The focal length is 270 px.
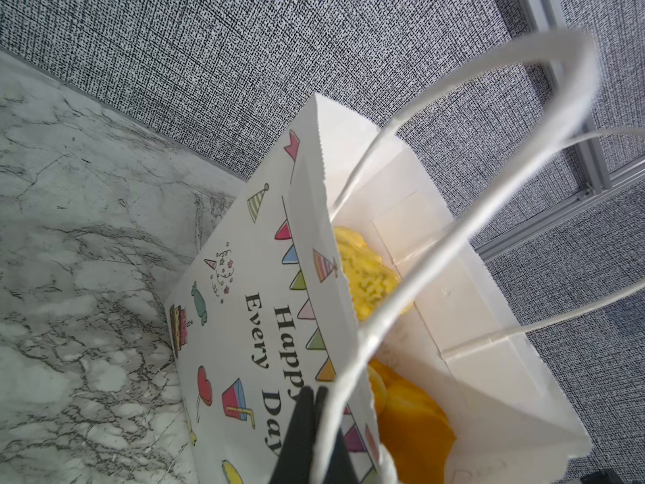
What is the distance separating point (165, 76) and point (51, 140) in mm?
172

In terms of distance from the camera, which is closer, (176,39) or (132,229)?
(132,229)

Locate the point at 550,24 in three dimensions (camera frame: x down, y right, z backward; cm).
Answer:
(-28.5, 31.8, -40.0)

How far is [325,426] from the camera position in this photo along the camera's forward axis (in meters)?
0.068

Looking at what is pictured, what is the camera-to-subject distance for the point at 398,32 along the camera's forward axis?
406mm

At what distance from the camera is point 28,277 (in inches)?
8.61

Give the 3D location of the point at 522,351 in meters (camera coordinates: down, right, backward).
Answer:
(0.061, 0.118, -0.164)

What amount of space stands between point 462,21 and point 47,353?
24.06 inches

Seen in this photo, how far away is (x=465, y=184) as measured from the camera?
656 mm

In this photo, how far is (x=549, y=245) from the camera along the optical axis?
75.5cm

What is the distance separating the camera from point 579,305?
2.207 ft

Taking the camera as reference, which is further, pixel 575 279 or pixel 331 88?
pixel 575 279

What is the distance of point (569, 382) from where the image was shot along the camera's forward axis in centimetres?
64.8

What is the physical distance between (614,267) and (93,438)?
38.26 inches

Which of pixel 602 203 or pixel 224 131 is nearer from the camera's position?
pixel 224 131

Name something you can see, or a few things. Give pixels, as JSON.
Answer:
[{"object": "handle cord", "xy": [458, 234]}]

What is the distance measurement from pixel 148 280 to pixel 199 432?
0.514 ft

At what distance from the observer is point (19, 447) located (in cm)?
17.3
